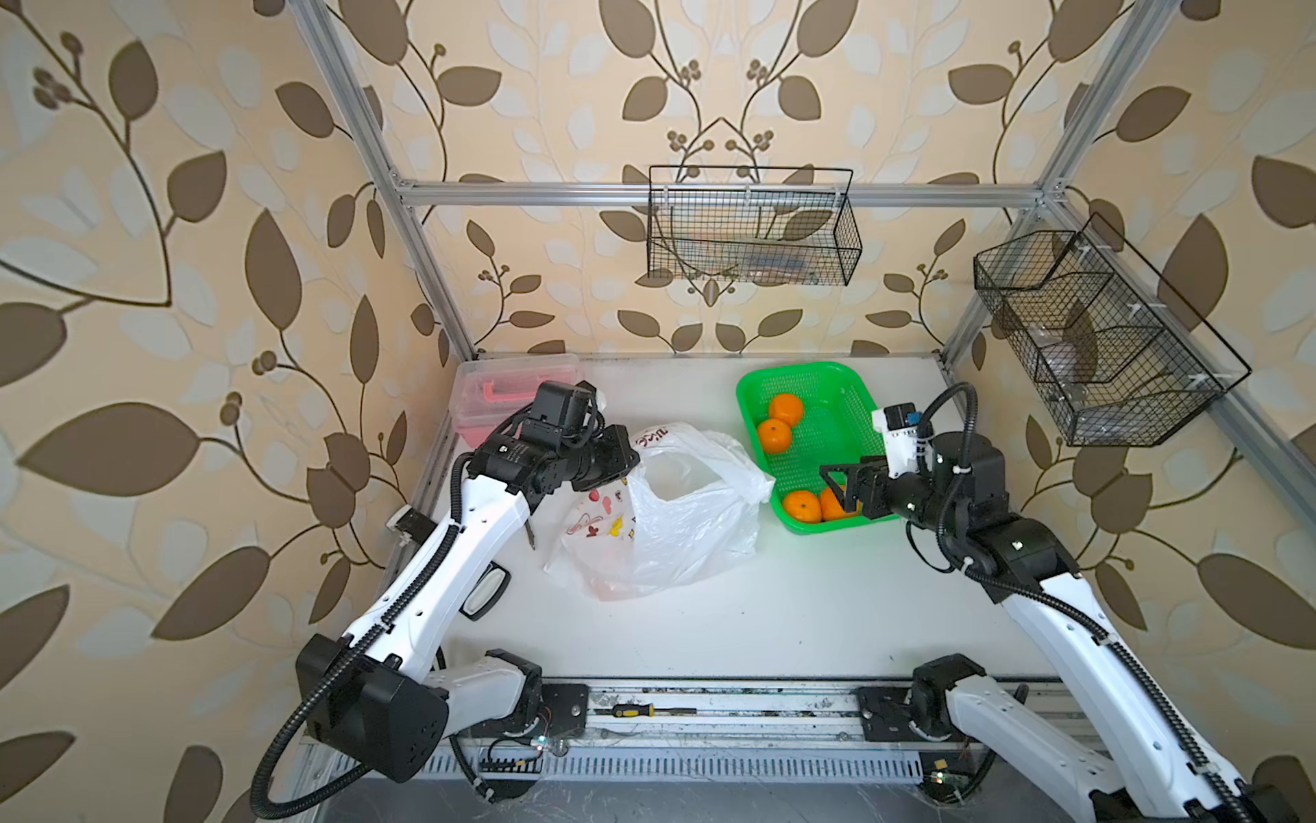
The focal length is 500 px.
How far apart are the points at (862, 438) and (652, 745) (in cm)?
66.6
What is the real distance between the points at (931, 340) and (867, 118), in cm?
58.2
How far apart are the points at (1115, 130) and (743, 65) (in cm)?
60.7
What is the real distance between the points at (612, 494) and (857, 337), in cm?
73.7
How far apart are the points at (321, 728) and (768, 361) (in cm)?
102.8
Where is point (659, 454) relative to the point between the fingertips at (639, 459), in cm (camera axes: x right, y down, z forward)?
3.1, -0.8, -1.2
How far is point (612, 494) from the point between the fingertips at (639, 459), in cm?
10.4
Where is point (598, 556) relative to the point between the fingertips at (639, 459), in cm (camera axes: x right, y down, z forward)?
-7.0, 16.2, 4.3
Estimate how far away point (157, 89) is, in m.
0.539
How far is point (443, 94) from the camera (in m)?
0.835
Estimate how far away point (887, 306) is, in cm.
113.9
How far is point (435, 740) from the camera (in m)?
0.445
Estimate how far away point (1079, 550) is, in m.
0.868
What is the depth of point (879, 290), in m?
1.126
